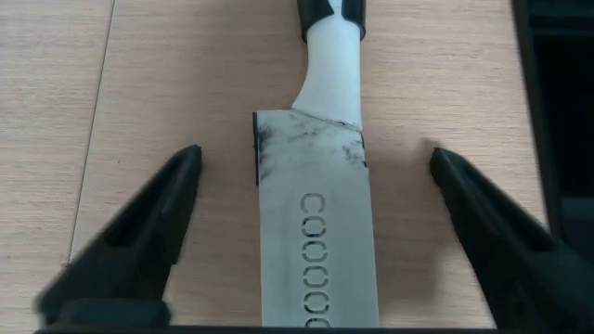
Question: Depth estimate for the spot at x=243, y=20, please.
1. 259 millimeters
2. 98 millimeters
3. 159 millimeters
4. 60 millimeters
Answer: 3

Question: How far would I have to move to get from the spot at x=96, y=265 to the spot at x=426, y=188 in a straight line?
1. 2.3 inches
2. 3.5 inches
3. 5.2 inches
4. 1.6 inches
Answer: 3

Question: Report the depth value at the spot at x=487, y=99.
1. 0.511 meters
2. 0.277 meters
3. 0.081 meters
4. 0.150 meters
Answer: 4

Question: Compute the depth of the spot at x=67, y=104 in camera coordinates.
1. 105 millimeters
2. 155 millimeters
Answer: 2

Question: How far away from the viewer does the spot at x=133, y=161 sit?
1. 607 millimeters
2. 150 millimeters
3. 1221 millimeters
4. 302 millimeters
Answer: 2

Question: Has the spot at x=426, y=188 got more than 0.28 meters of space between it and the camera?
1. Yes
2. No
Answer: 2

